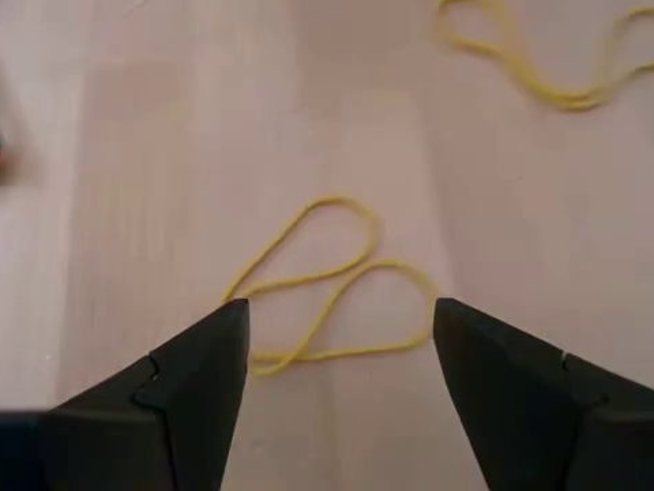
Prompt: Looking at this photo, is point [23, 438] farther from the camera than point [22, 62]?
A: Yes
B: No
Response: B

Prompt: What's nearer the camera in this picture, point [320, 82] or point [94, 296]?
A: point [94, 296]
B: point [320, 82]
Response: A

Prompt: Depth to point [265, 66], please.
A: 0.395 metres
B: 0.190 metres
C: 0.820 metres
Response: B

Prompt: Say the depth of point [395, 38].
A: 0.070 metres
B: 0.196 metres
C: 0.042 metres
D: 0.117 metres
Response: B

Prompt: How far is point [427, 450] from me, looking through this camera?
A: 0.070 metres
B: 0.100 metres
C: 0.048 metres
D: 0.144 metres
Response: D

